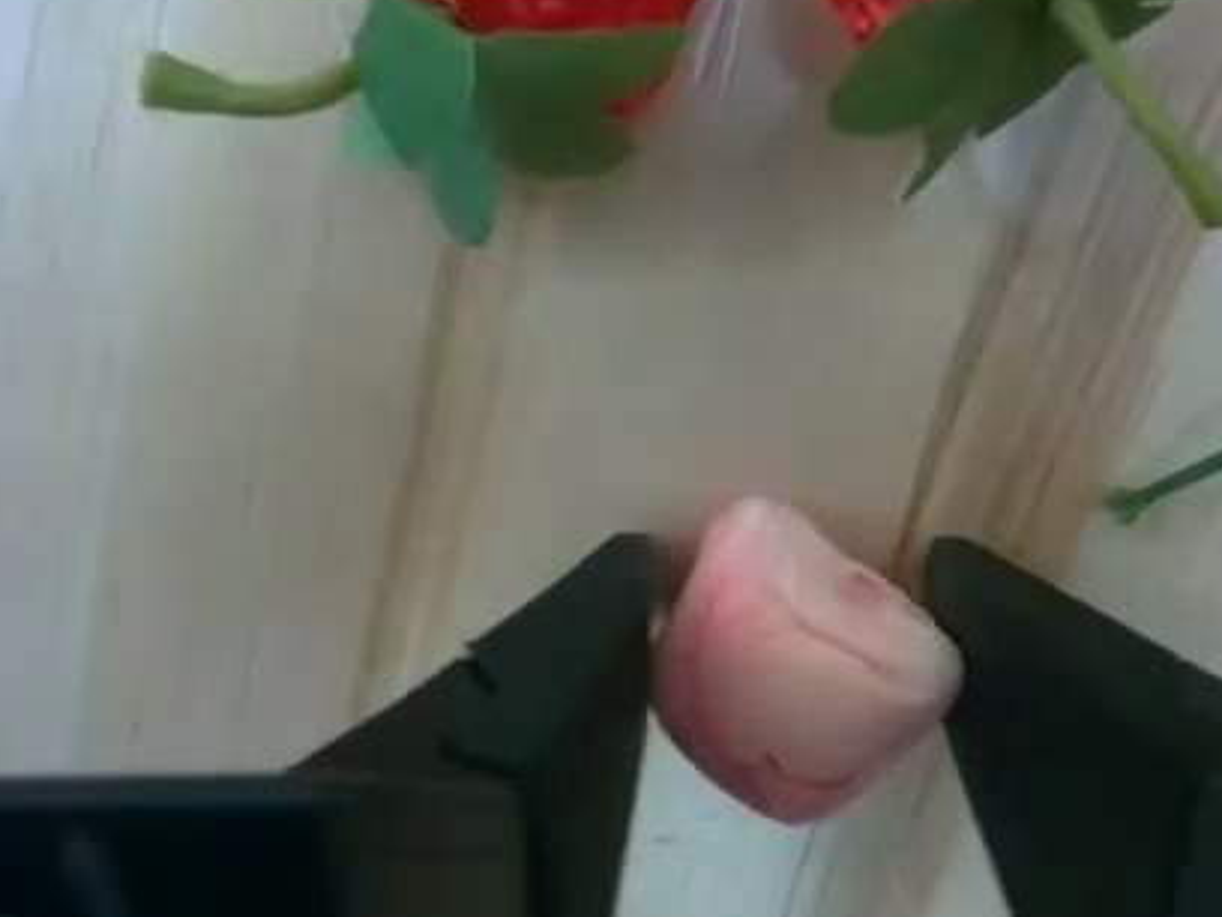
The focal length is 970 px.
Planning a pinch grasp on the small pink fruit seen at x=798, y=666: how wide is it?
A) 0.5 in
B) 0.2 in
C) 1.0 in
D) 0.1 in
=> C) 1.0 in
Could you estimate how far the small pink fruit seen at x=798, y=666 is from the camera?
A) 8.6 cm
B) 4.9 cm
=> A) 8.6 cm
